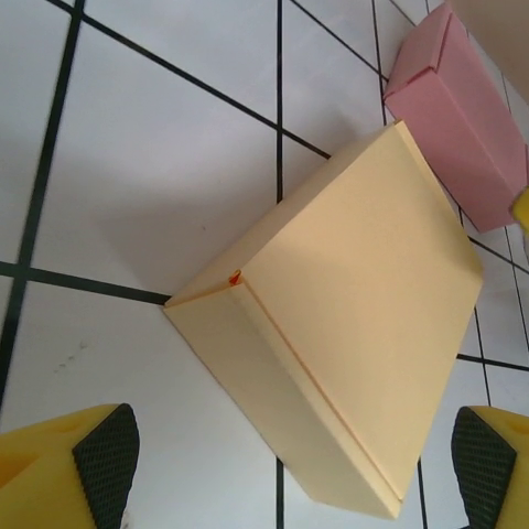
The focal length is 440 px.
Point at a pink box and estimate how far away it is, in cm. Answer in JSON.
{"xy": [441, 90], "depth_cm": 29.2}
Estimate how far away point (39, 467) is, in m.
0.066
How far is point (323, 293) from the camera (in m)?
0.150
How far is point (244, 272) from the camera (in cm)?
12.9
